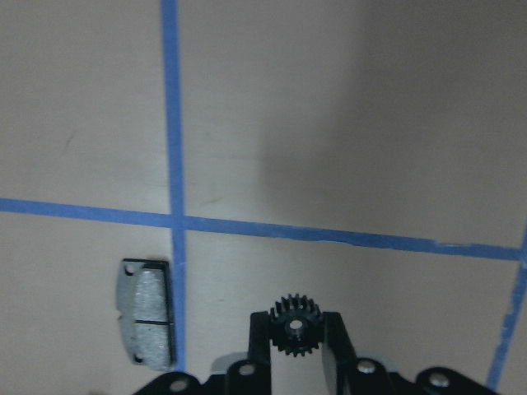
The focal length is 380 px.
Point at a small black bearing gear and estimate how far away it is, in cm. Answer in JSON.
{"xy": [297, 328], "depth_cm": 15.5}
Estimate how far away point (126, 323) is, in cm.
28.5
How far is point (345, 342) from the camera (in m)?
0.131
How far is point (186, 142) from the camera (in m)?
0.249
